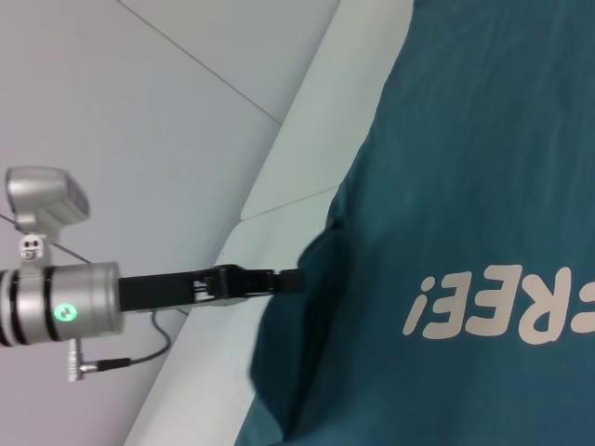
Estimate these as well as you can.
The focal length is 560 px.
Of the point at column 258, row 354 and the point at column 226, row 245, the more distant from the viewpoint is the point at column 226, row 245.
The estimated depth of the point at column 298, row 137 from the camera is 0.916 metres.
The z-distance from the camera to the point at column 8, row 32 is 0.827 metres.
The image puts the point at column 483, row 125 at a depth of 0.502 metres.
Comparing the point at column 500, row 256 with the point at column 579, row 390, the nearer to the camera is the point at column 579, row 390.
